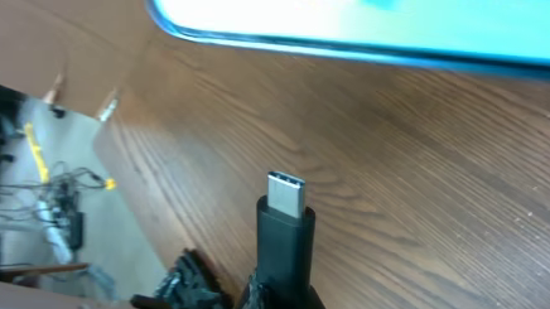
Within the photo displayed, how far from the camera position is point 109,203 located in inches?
90.86

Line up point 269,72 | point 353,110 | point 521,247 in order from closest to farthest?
point 521,247 < point 353,110 < point 269,72

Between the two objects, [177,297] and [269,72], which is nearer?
[177,297]

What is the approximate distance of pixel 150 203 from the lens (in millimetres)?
665

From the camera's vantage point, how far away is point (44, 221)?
2742 mm

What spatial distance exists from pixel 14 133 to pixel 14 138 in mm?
44

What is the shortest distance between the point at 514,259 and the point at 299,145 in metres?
0.263

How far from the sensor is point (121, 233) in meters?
2.162

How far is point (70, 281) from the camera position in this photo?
2.341 meters

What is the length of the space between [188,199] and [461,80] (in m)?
0.402

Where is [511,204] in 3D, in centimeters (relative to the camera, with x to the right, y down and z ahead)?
(20.7, 4.4, 34.7)

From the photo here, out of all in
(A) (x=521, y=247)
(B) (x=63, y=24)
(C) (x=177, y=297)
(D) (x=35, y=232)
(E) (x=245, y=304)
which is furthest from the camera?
(D) (x=35, y=232)

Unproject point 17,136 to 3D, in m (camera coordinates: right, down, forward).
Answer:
(-2.116, -0.145, 3.428)

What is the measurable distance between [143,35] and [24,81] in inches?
8.59

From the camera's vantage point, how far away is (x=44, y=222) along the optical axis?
2.736m

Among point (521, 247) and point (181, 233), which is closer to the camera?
point (521, 247)

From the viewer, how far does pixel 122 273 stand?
2.065 metres

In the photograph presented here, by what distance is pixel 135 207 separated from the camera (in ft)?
2.258

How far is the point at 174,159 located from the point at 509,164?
1.552 feet

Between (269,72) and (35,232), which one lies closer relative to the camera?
(269,72)

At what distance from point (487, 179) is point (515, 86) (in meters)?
0.092

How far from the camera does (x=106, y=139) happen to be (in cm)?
80.4

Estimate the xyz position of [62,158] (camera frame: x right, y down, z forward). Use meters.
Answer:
(-1.437, 0.026, 2.822)
